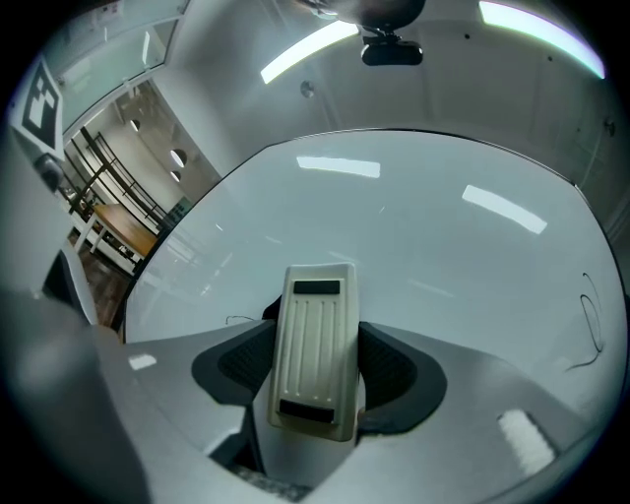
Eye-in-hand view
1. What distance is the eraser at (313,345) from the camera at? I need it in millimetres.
74 millimetres
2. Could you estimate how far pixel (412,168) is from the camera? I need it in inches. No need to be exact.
8 inches
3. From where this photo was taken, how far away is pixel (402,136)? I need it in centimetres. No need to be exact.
29 centimetres
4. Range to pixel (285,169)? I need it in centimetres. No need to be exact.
33 centimetres
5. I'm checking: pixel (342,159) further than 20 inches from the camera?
Nope
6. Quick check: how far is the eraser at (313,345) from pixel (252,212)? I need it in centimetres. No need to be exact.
24 centimetres
